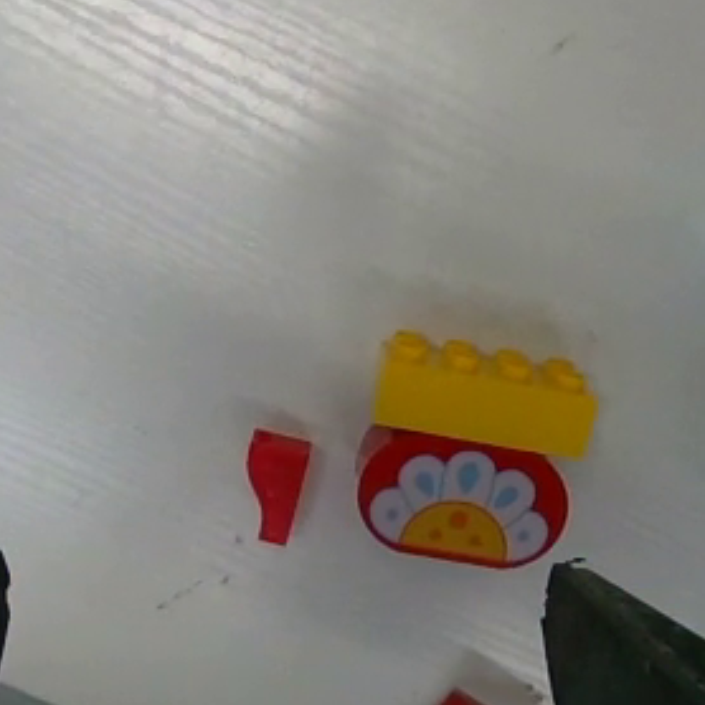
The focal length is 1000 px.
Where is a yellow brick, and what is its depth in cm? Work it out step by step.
Location: (457, 391)
Edge pixels: (379, 375), (594, 413)
Apparent span = sqrt((594 - 379)^2 + (413 - 375)^2) = 218 px
True span ≈ 6.4 cm
Depth = focal length * true span / apparent span = 1000 * 6.4 / 218 = 29.4 cm
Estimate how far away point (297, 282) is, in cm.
31.1
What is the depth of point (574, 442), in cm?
29.2
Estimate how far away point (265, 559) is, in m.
0.340
